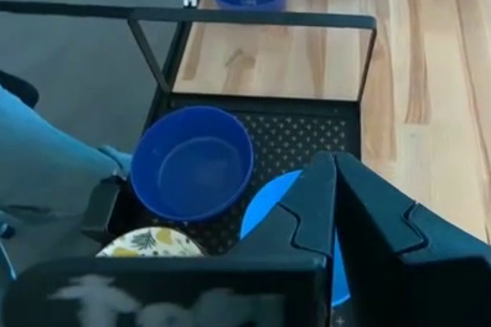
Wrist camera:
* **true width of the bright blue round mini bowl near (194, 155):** 11.8 centimeters
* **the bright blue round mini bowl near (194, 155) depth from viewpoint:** 44.1 centimeters
